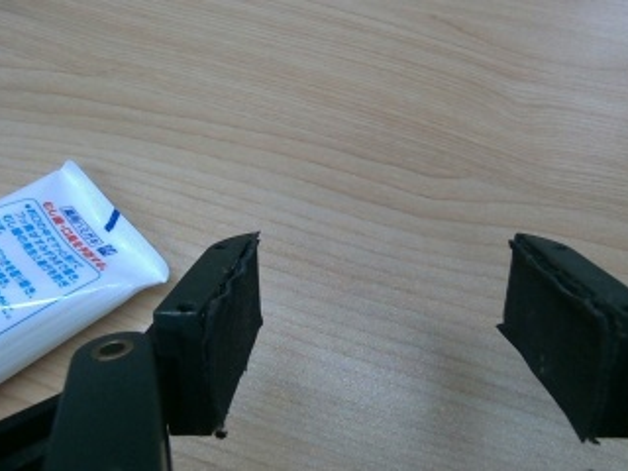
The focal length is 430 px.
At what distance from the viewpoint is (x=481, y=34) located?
0.645 feet

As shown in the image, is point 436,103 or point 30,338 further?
point 436,103

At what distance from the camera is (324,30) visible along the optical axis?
0.201 metres

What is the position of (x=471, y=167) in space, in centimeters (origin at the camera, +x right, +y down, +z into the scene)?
(6.0, -2.5, 15.6)

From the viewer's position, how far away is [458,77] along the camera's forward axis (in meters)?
0.181

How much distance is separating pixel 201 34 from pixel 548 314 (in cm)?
19.3

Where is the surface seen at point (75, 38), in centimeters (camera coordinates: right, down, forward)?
(-11.0, -9.1, 20.5)

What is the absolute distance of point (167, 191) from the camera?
0.157m

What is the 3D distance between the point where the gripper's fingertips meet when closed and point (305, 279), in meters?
0.033

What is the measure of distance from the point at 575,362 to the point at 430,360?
55 millimetres

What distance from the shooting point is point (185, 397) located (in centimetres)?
7.1

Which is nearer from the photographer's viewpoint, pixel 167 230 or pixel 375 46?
pixel 167 230

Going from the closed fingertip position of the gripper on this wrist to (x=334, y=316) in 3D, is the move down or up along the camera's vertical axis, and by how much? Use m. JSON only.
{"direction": "down", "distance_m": 0.018}

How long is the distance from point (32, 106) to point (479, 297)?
18.8cm

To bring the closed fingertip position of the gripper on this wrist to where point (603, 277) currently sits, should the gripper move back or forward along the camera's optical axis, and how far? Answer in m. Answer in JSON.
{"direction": "back", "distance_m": 0.040}

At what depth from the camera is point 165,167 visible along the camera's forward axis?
0.162m

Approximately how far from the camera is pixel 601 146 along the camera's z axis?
0.159 meters

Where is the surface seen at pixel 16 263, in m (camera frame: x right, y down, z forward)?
(-0.082, 0.008, 0.124)

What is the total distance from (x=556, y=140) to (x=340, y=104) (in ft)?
0.287

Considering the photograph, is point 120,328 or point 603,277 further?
point 120,328

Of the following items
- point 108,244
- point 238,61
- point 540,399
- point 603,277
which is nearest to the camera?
point 603,277

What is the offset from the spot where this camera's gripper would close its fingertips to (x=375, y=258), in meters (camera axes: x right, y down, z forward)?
(0.003, 0.001, 0.027)

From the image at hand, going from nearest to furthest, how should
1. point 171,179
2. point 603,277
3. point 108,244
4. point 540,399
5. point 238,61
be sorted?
point 603,277, point 540,399, point 108,244, point 171,179, point 238,61

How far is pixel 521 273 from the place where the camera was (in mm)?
87

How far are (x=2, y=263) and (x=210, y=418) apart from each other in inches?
3.46

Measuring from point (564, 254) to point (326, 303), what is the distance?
70mm

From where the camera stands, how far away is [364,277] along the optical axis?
5.33 inches
